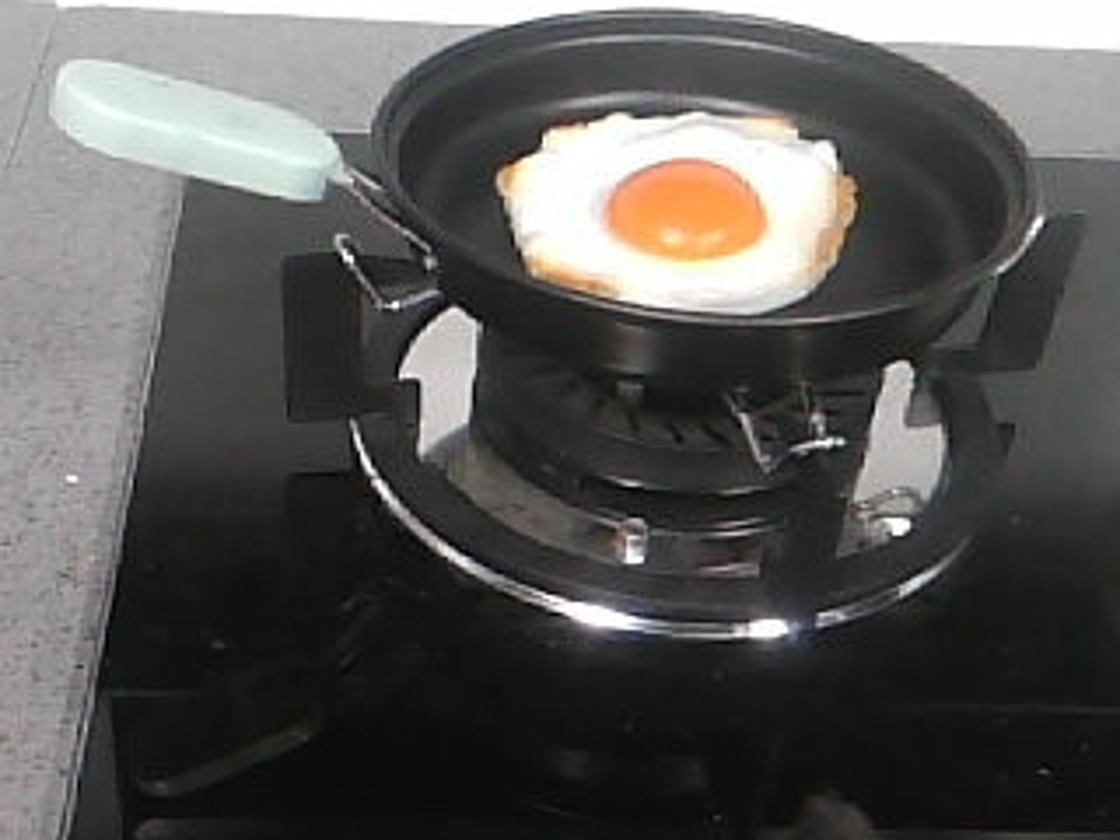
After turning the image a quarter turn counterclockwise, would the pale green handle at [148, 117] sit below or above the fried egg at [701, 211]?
below
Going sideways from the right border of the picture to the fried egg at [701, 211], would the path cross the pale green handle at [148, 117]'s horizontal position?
no
